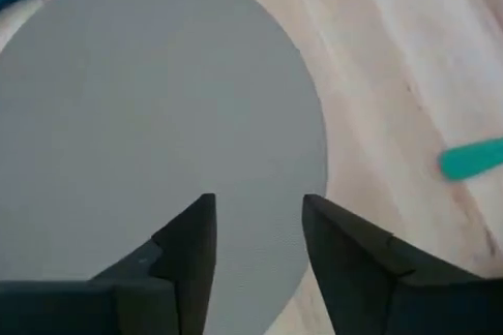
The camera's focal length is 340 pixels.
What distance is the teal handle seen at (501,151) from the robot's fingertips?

18.9 centimeters

